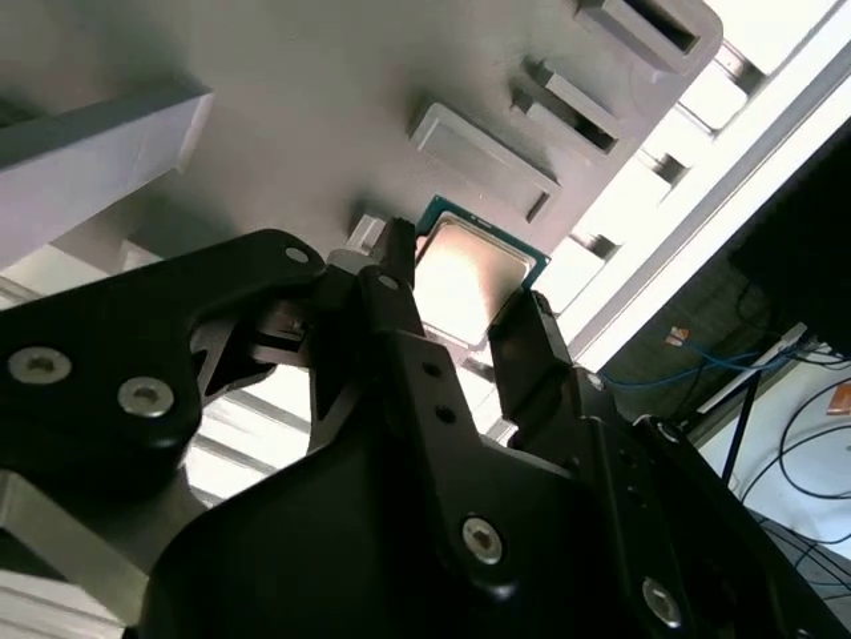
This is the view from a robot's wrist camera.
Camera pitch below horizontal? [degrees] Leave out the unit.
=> 57
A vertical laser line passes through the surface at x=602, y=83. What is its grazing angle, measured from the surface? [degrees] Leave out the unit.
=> 87
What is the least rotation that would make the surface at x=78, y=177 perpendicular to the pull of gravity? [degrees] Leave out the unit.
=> 88
